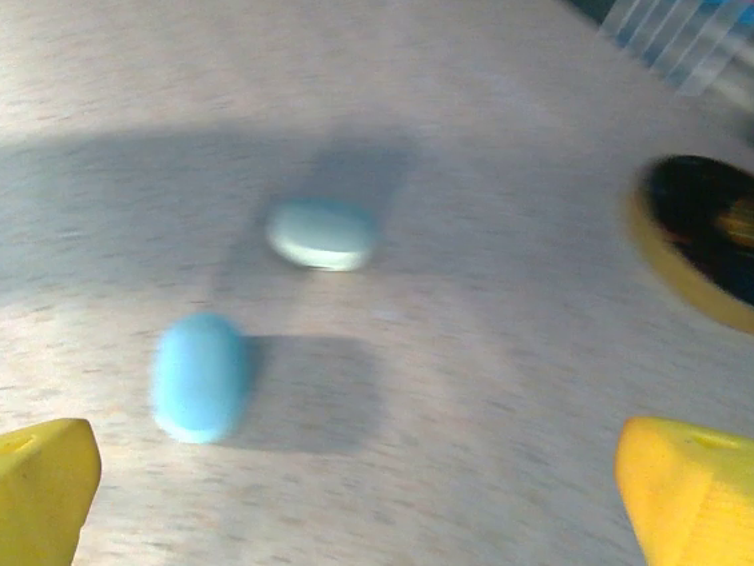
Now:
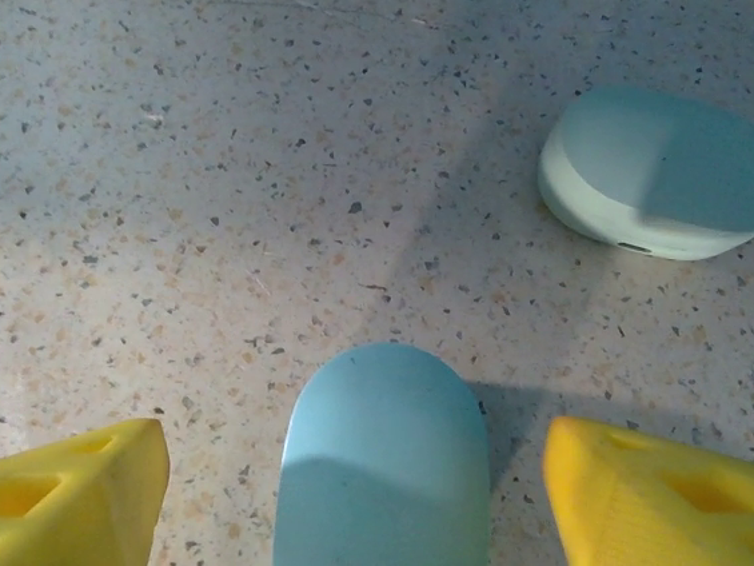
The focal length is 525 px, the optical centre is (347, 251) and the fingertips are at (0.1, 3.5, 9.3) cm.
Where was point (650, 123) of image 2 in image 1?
[323, 209]
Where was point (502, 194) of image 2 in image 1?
[260, 252]
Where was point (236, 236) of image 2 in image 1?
[123, 287]
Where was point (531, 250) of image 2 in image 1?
[275, 276]
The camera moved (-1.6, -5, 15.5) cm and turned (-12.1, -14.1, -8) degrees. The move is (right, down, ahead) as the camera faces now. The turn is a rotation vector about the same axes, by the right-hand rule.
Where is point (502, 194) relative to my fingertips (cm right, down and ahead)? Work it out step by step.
Same point in image 1: (260, 252)
Lens distortion: small
Corrected for the turn = (260, 252) rotated by (12.1, 14.1, 8) degrees = (398, 137)
Disparity in x = 398 - 502 = -104 px
Pixels from centre = 398 - 347 = 51 px
Depth = (focal length * move right - pixels from centre * move ahead) / disparity = (525 * (-1.6) - 51 * 15.5) / (-104) = (-840 - 790.5) / (-104) = -1630.5 / (-104) = 15.7 cm
Right of the camera = (x - centre x) * depth / focal length = (502 - 347) * 15.7 / 525 = 4.6 cm
Down from the camera = (y - centre y) * depth / focal length = (194 - 251) * 15.7 / 525 = -1.7 cm
From the fingertips = (right, down, depth) - fingertips = (4.6, -1.7, 15.7) - (0.1, 3.5, 9.3) = (4.5, -5.2, 6.4) cm
Between the fingers? no
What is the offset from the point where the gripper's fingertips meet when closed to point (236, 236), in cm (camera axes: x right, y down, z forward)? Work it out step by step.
Same point in image 1: (123, 287)
Lens distortion: small
Corrected for the turn = (123, 287) rotated by (12.1, 14.1, 8) degrees = (267, 156)
Disparity in y = 156 - 236 = -80 px
Pixels from centre = 156 - 251 = -95 px
Depth = (focal length * move down - pixels from centre * move ahead) / disparity = (525 * (-5) - (-95) * 15.5) / (-80) = (-2625 - (-1472.5)) / (-80) = -1152.5 / (-80) = 14.4 cm
Right of the camera = (x - centre x) * depth / focal length = (236 - 347) * 14.4 / 525 = -3.0 cm
Down from the camera = (y - centre y) * depth / focal length = (236 - 251) * 14.4 / 525 = -0.4 cm
From the fingertips = (right, down, depth) - fingertips = (-3.0, -0.4, 14.4) - (0.1, 3.5, 9.3) = (-3.1, -3.9, 5.1) cm
Between the fingers? no
